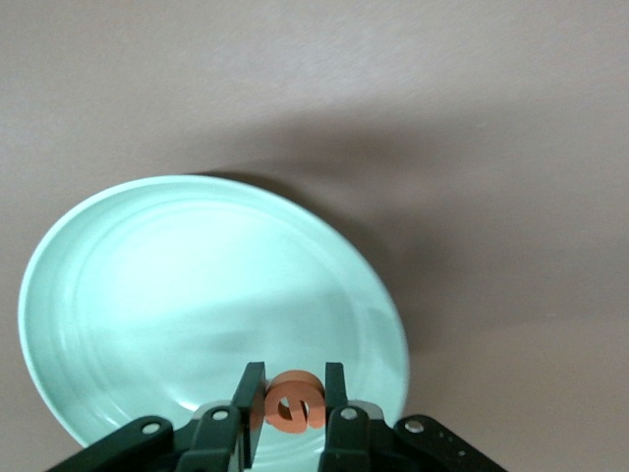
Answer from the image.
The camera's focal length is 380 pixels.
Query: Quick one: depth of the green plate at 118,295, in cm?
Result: about 20.3 centimeters
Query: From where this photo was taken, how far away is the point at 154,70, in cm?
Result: about 17.2 centimeters
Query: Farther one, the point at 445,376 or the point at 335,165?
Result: the point at 445,376
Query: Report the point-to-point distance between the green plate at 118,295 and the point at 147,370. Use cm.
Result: about 4.8 centimeters
